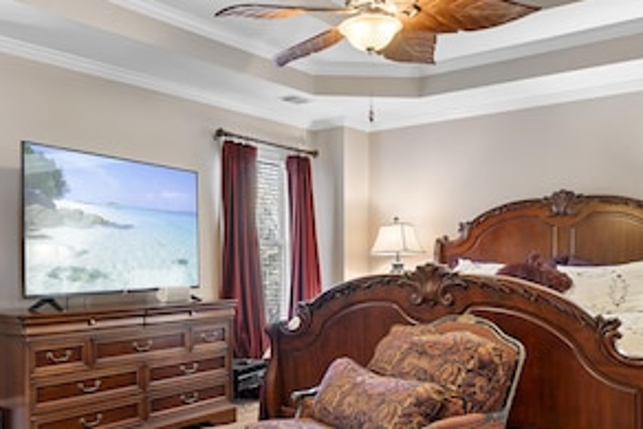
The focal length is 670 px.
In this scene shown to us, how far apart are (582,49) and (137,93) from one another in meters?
3.30

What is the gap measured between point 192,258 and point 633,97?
3.63 meters

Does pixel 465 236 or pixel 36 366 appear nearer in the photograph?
pixel 36 366

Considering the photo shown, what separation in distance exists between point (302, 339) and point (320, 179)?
2.84 m

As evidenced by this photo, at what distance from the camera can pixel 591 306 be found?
4.56 m

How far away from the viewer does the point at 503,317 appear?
3.34 meters

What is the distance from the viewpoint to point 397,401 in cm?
257

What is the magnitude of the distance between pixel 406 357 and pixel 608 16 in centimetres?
296

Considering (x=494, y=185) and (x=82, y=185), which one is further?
(x=494, y=185)

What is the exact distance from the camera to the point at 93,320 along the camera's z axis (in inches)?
152

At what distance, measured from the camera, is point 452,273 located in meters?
3.54

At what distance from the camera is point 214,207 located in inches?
216

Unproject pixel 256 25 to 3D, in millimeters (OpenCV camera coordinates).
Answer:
(-454, -1276, 4617)

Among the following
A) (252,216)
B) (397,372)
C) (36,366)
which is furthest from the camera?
(252,216)

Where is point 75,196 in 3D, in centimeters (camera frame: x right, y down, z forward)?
(-154, -10, 410)

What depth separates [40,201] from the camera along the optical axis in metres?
3.90

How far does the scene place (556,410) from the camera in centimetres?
315

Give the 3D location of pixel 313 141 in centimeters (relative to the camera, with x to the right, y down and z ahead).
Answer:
(-9, -70, 665)

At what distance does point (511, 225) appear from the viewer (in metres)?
5.76

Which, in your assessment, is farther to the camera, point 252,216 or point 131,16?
point 252,216

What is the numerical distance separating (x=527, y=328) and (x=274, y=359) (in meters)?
1.51

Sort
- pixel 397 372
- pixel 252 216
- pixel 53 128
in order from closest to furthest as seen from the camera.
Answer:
pixel 397 372 → pixel 53 128 → pixel 252 216

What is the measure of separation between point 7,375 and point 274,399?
1545 millimetres
